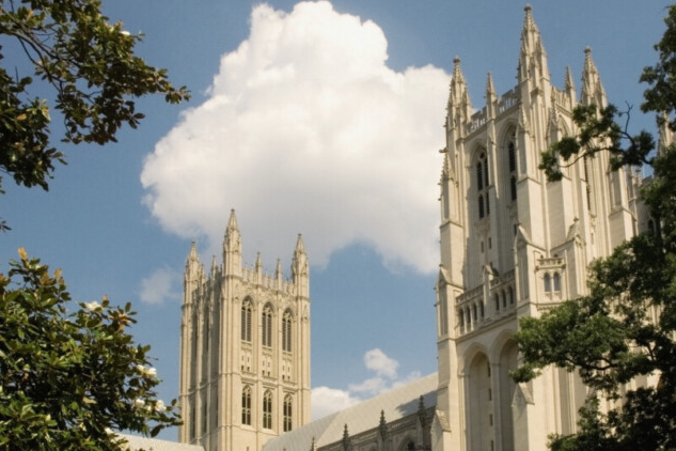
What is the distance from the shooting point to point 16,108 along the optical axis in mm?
11236

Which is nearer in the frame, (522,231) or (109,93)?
(109,93)

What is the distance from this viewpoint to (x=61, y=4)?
1151 cm

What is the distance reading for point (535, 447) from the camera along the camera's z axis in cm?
3969

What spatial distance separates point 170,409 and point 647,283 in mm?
10757

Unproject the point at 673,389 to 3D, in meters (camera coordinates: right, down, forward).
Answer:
(6.35, 3.10, 18.28)

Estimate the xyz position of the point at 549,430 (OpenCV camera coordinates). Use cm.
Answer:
(883, 854, 4057)

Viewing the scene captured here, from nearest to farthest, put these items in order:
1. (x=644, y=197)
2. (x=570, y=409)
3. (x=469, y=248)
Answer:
(x=644, y=197) < (x=570, y=409) < (x=469, y=248)

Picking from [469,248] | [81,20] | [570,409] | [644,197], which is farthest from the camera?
[469,248]

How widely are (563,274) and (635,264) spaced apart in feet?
80.0

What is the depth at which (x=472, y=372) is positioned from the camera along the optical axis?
151ft

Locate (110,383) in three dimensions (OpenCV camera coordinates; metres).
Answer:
(-2.41, 1.67, 10.59)

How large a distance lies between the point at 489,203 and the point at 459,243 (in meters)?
2.49

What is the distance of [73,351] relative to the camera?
10115 mm

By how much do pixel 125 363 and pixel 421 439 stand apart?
150 feet

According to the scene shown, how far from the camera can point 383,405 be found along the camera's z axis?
226 ft

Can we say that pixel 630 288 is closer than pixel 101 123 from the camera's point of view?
No

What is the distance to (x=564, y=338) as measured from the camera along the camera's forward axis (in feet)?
62.8

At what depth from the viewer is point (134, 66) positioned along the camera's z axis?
38.7 feet

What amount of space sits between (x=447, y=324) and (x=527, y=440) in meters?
8.89

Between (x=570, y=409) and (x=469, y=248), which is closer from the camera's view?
(x=570, y=409)

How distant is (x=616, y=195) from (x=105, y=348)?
137 feet

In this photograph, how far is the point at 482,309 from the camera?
46.1m
